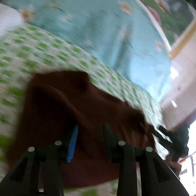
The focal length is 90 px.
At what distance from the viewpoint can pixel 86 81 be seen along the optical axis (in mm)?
239

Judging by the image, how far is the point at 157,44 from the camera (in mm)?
421

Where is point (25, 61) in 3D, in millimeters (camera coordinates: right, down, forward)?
(-182, -96, 171)

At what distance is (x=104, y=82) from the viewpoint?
0.362 meters

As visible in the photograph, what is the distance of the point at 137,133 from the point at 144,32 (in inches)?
18.42

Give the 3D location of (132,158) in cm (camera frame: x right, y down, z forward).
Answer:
(2.8, 4.6, 5.8)

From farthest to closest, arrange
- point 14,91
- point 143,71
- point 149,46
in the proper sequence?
1. point 143,71
2. point 149,46
3. point 14,91

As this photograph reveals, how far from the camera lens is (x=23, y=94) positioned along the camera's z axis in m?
0.138

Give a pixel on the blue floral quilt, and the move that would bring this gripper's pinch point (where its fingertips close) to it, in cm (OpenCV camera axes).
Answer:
[107,37], offset (5.7, -29.5, 20.8)

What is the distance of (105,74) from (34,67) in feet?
0.914

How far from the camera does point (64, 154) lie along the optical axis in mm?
66

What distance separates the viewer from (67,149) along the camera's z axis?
0.235 feet

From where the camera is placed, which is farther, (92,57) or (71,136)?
(92,57)

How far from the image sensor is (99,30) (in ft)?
1.006

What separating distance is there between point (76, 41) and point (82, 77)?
0.207m

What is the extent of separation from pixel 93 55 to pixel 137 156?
1.339 feet

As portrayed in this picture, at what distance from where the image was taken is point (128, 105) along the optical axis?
15.69 inches

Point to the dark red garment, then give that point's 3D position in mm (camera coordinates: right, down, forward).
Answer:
(65, 108), at (-58, 19, 160)

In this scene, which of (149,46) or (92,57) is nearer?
(92,57)
